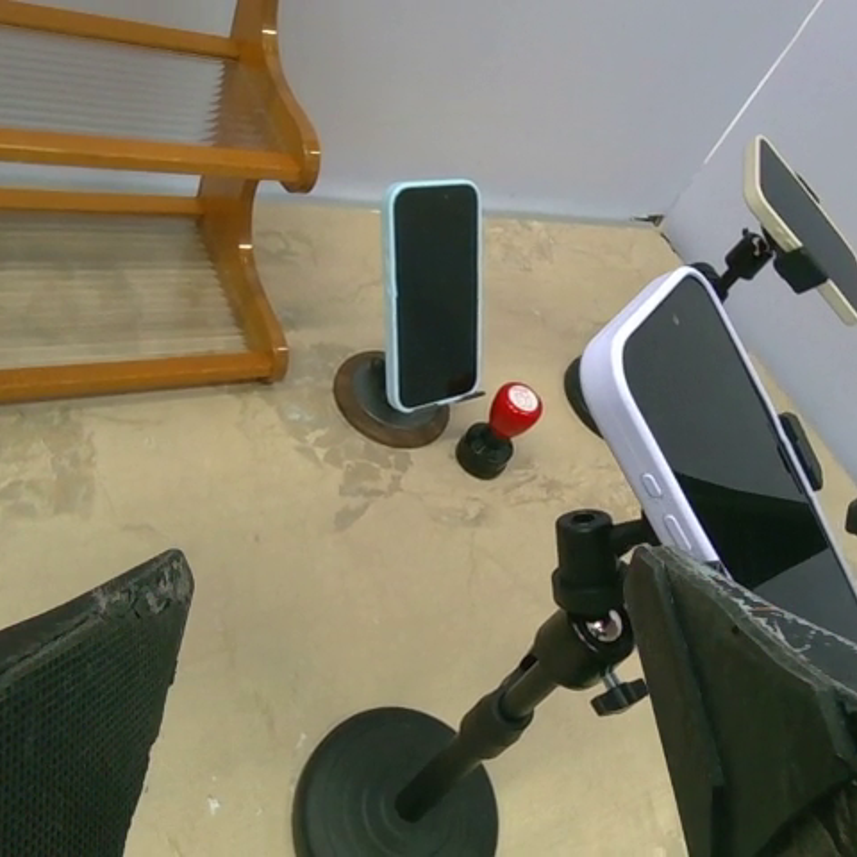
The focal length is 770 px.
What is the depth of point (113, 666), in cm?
11.5
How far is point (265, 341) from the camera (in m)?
0.544
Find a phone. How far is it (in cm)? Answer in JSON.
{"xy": [429, 206], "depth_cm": 48.7}
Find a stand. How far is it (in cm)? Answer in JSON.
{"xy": [399, 429], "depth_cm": 57.2}
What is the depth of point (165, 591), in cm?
13.5
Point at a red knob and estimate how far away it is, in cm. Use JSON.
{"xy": [518, 406], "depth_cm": 54.0}
